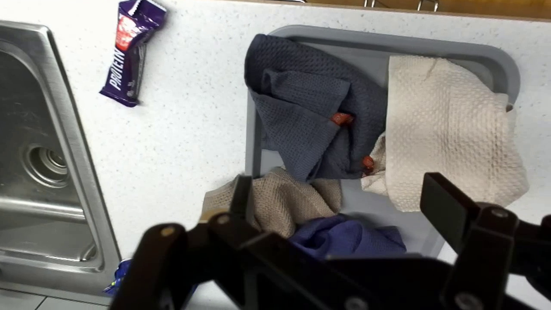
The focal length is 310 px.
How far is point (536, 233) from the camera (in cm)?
11.1
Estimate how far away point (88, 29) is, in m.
0.39
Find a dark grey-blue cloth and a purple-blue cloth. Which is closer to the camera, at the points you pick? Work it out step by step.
Dark grey-blue cloth: pixel (307, 86), depth ~ 35.3 cm
Purple-blue cloth: pixel (333, 236), depth ~ 46.3 cm
Depths: 35.3 < 46.3
Answer: dark grey-blue cloth
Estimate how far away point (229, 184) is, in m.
0.42
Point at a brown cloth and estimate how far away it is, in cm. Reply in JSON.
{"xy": [293, 201], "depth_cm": 45.3}
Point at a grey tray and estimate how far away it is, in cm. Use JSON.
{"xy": [364, 48], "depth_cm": 35.5}
